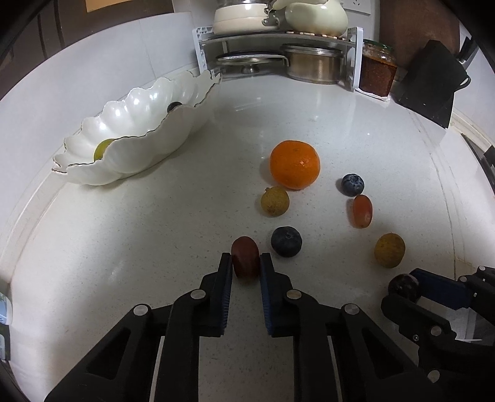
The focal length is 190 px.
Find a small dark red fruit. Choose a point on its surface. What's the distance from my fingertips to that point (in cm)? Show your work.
Where the fingertips would meet: pixel (245, 259), depth ≈ 13.1 cm
Small dark red fruit: pixel (245, 247), depth ≈ 12.2 cm
Ahead = object depth − fingertip depth = 12.2 − 13.1 = -0.9 cm
Right of the fingertips ≈ 0.1 cm
Down from the fingertips ≈ -1.0 cm
Distance = √(ahead² + right² + down²) = √((-0.9)² + 0.1² + (-1.0)²) = 1.3 cm
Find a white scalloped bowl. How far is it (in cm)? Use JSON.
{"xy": [148, 145], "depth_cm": 15.9}
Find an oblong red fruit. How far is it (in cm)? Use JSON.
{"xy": [363, 211], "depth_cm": 13.1}
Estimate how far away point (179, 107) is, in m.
0.148
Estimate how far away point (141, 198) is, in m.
0.184
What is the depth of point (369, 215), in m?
0.129
